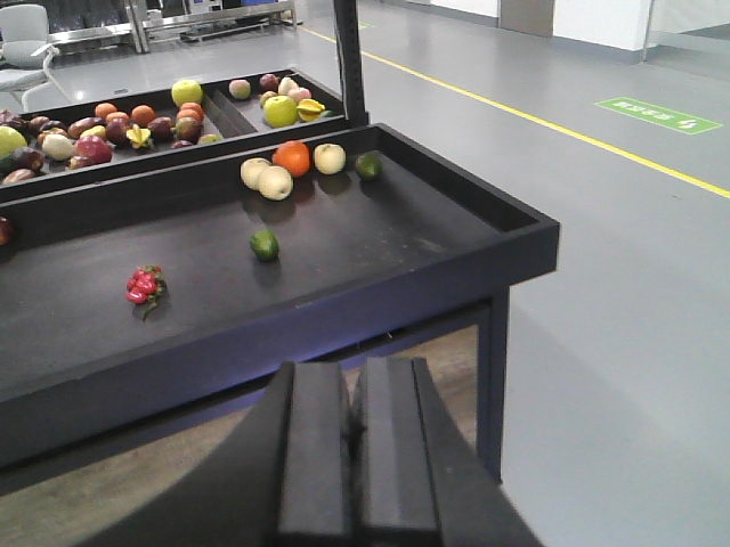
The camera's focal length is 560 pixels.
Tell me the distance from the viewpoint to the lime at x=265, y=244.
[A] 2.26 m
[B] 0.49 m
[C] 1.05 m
C
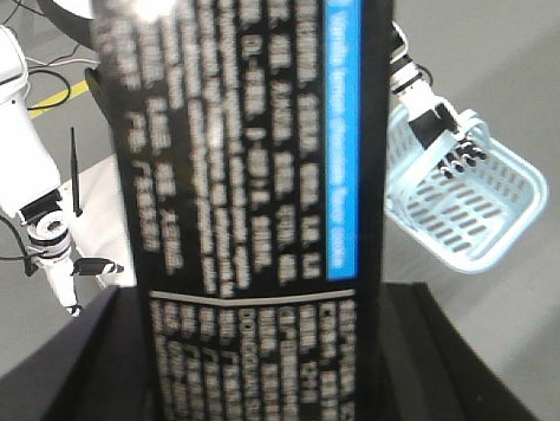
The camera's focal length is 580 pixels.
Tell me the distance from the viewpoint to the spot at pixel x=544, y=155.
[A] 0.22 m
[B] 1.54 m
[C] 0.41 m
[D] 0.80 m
B
